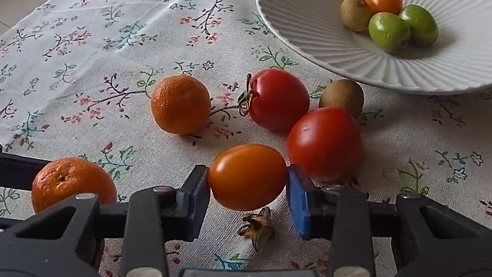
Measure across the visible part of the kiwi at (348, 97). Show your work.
Physical span ≈ 2.4 cm
Edges: (323, 90), (364, 102)
Span in pixels = √((364 - 323)² + (102 - 90)²) = 43 px
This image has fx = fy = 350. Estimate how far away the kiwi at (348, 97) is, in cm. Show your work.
Depth = focal length · physical span / span in pixels = 350 · 2.4 / 43 = 19.5 cm
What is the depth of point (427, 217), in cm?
8.0
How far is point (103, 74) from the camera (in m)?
0.27
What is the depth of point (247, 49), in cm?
26.2
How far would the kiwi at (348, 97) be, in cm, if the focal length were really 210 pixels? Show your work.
Depth = focal length · physical span / span in pixels = 210 · 2.4 / 43 = 11.7 cm
